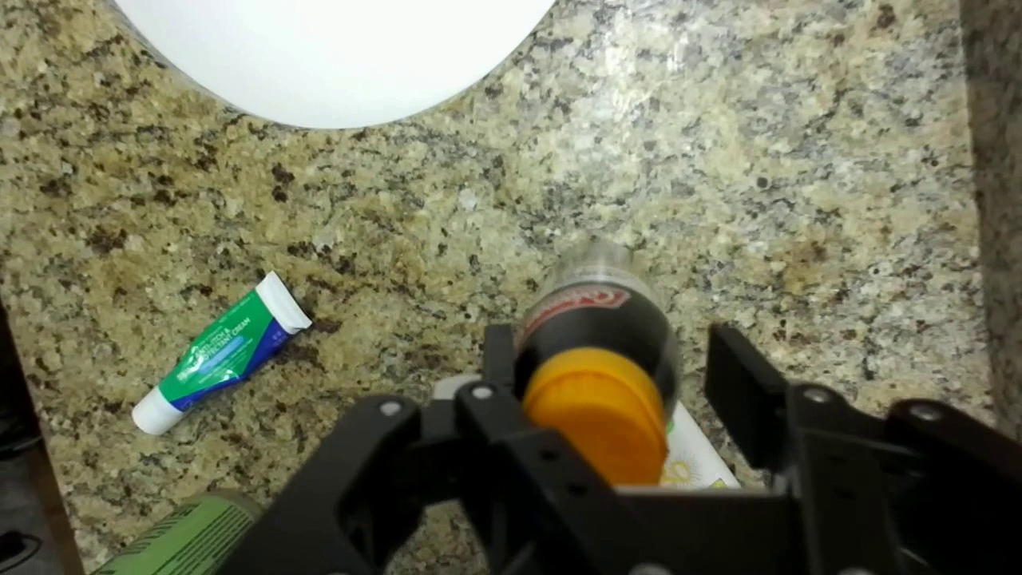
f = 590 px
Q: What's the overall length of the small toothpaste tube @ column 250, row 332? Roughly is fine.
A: 116mm.
